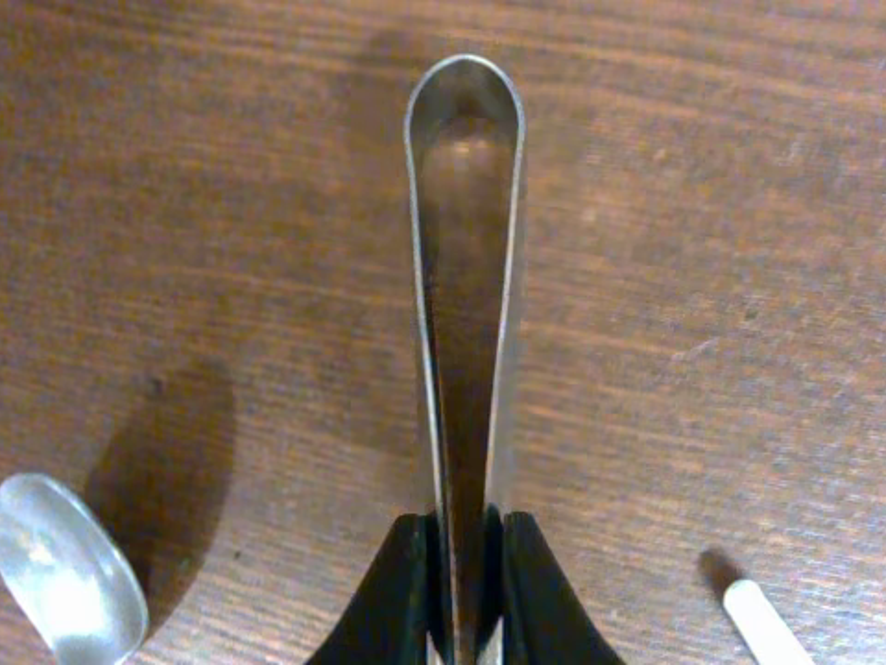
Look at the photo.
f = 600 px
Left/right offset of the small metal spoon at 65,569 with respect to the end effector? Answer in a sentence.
The side-to-side move that centers the gripper on the small metal spoon at 65,569 is 66 mm left.
